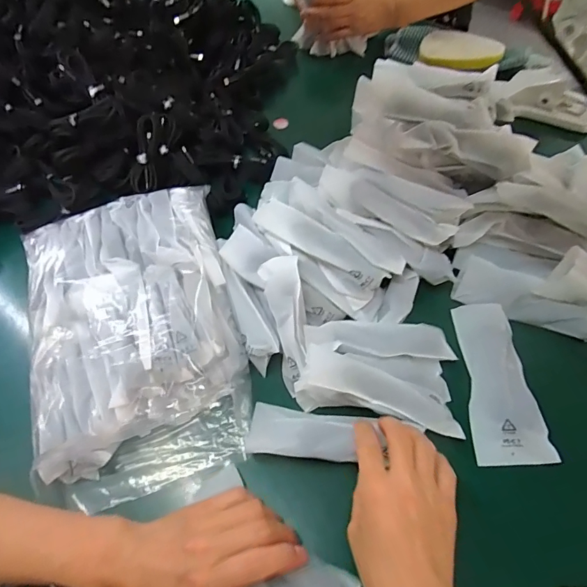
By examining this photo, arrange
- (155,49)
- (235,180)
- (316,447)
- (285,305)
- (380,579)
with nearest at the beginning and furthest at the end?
(380,579)
(316,447)
(285,305)
(235,180)
(155,49)

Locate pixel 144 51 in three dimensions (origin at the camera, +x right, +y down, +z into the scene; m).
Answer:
(-0.224, -0.364, 0.633)

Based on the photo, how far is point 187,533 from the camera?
0.316 meters

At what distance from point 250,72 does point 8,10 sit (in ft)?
1.128

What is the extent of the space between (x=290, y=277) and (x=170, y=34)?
0.530m

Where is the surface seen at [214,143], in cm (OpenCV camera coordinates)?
(-11.3, -21.4, 60.4)

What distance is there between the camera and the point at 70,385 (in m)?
0.413

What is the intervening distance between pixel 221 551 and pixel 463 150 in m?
0.455

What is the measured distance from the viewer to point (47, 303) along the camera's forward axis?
435mm

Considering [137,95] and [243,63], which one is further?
[243,63]

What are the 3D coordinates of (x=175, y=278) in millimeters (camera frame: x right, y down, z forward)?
(-122, -16, 437)

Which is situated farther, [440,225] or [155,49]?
[155,49]

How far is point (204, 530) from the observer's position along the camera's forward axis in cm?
31.7

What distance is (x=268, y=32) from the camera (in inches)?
31.54

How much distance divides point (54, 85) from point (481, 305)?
25.64 inches

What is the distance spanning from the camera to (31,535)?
0.299m

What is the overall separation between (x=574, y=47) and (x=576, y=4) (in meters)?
0.062

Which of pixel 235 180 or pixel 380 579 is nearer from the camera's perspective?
pixel 380 579

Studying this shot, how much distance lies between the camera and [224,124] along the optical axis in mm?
627

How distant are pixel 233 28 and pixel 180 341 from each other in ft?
2.071

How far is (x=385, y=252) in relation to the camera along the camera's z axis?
0.462m

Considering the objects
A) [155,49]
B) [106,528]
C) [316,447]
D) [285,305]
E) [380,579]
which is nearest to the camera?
[380,579]

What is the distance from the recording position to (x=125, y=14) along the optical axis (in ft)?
2.207
